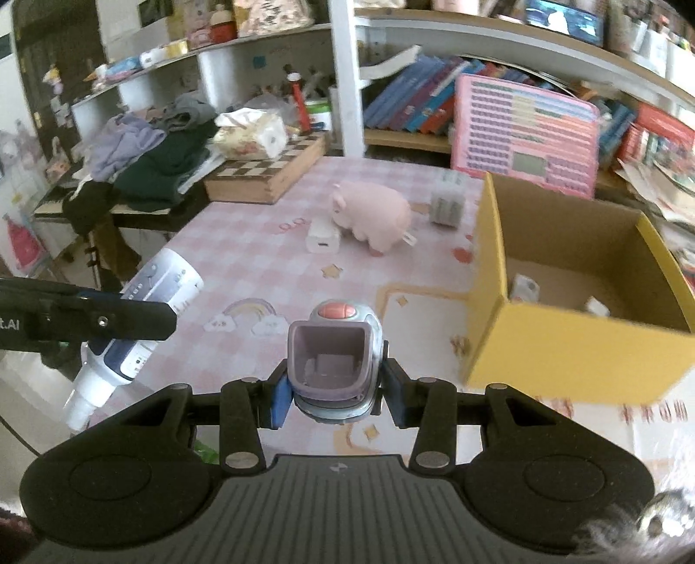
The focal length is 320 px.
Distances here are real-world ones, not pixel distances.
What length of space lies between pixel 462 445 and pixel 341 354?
0.179 m

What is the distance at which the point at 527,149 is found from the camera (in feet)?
1.704

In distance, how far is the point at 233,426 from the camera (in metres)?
0.070

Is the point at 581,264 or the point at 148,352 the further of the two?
the point at 581,264

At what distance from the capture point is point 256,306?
0.373 meters

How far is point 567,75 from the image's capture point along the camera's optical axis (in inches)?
20.06

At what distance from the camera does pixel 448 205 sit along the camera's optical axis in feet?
1.347

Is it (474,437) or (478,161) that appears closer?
(474,437)

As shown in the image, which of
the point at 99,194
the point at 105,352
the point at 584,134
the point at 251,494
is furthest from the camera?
the point at 99,194

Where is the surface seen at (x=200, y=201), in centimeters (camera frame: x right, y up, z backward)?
(-26.0, 16.7, -57.1)

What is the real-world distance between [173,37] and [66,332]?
119.0 centimetres

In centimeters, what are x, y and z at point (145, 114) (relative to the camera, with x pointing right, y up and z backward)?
(-52.7, 48.3, -68.9)

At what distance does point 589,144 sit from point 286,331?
678 mm

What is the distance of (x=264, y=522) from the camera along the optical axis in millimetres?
38

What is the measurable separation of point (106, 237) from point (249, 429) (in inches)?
30.82

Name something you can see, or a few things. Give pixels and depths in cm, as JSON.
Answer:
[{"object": "yellow cardboard box", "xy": [574, 343], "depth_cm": 19.2}, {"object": "grey-green roll", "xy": [445, 206], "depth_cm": 41.3}, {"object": "pink plush pig", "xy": [374, 215], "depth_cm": 38.7}, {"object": "white charger", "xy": [322, 237], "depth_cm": 41.8}, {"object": "small grey toy car", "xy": [335, 360], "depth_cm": 13.2}, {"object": "pink keyboard toy", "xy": [526, 139], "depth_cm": 51.3}]

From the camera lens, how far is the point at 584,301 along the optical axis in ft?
1.083

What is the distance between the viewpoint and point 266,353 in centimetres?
32.3
